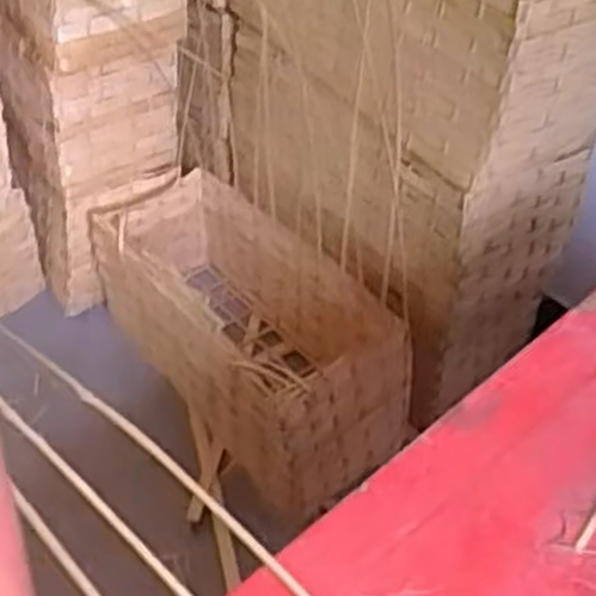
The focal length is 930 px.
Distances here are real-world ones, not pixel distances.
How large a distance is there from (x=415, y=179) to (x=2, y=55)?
1.995ft

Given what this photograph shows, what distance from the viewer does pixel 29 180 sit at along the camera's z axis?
51.02 inches

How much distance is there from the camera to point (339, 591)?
514 mm

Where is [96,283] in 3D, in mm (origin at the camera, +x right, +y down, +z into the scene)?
(-288, -20, 1307)

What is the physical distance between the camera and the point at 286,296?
126.3cm

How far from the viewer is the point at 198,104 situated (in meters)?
1.308

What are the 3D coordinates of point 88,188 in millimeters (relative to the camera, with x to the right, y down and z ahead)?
(-278, -146, 1209)

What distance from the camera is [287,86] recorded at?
1.107 m

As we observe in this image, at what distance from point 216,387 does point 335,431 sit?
14.2 cm

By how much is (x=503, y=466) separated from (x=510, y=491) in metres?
0.018

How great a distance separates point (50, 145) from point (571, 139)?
604mm

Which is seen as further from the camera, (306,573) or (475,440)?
(475,440)

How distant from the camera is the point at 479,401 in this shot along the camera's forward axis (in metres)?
0.605

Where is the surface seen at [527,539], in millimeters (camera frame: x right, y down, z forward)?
(120, 128, 538)

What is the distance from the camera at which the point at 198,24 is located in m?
1.203

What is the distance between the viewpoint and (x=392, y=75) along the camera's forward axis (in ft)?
3.144

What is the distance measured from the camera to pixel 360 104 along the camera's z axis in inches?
39.67

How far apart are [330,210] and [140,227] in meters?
0.291

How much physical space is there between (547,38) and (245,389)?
0.462 meters
